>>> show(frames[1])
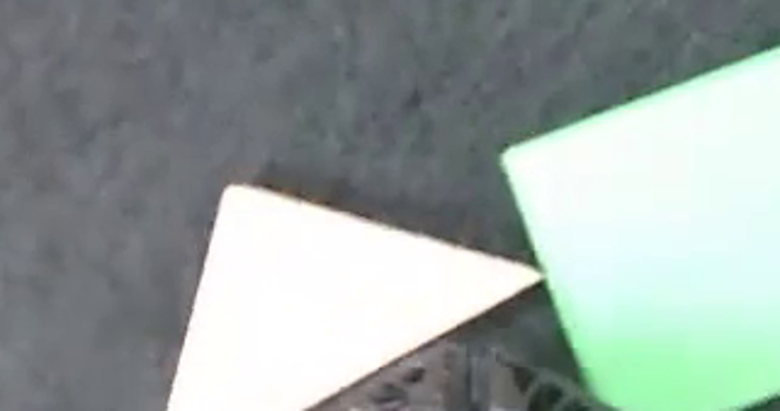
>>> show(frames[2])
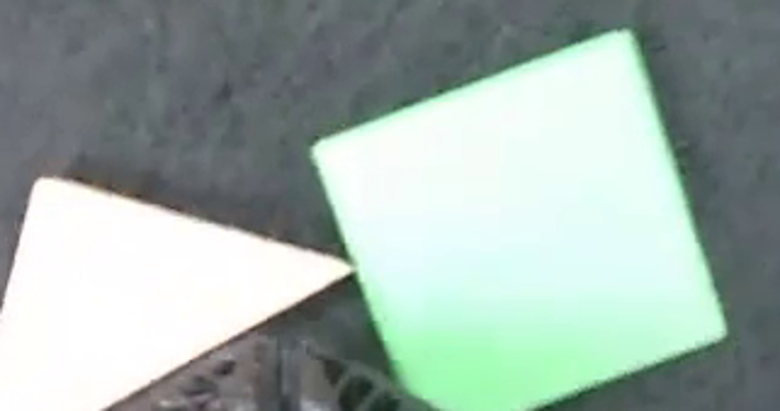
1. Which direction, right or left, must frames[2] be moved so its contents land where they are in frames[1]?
right
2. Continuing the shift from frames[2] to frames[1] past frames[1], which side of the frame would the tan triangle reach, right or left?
right
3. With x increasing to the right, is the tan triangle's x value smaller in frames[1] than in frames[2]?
no
